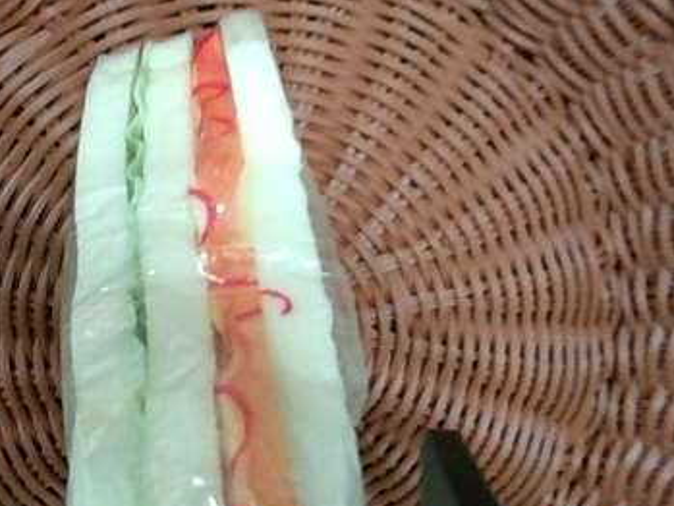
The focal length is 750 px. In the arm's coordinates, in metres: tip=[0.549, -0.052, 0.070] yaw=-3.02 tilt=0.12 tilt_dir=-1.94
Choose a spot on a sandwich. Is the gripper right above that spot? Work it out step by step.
Sandwich: at (215, 371)
Spot straight below the gripper: (212, 445)
Offset right in the image ~ 0.001 m
Offset up in the image ~ 0.026 m
Image right, in the arm's axes = (cos(yaw), sin(yaw)) = (cos(-3.02), sin(-3.02)) = (-0.993, -0.121)
Image up, in the arm's axes = (-sin(yaw), cos(yaw)) = (0.121, -0.993)
Move = offset right * image right + offset up * image up = 0.001 * (-0.993, -0.121) + 0.026 * (0.121, -0.993) = (0.002, -0.026) m
New position = tip + move = (0.549, -0.052) + (0.002, -0.026) = (0.551, -0.078) m
Length of the move = sqrt(0.002**2 + (-0.026)**2) = 0.026 m
Lined up (within 0.02 m)? 0.026 >= 0.02, so no
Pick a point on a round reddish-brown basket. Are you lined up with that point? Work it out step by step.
Round reddish-brown basket: at (572, 197)
Spot straight below the gripper: (212, 445)
Offset right in the image ~ 0.106 m
Offset up in the image ~ 0.050 m
Image right, in the arm's axes = (cos(yaw), sin(yaw)) = (cos(-3.02), sin(-3.02)) = (-0.993, -0.121)
Image up, in the arm's axes = (-sin(yaw), cos(yaw)) = (0.121, -0.993)
Move = offset right * image right + offset up * image up = 0.106 * (-0.993, -0.121) + 0.050 * (0.121, -0.993) = (-0.099, -0.062) m
New position = tip + move = (0.549, -0.052) + (-0.099, -0.062) = (0.450, -0.114) m
Length of the move = sqrt((-0.099)**2 + (-0.062)**2) = 0.117 m
Lined up (within 0.02 m)? 0.117 >= 0.02, so no
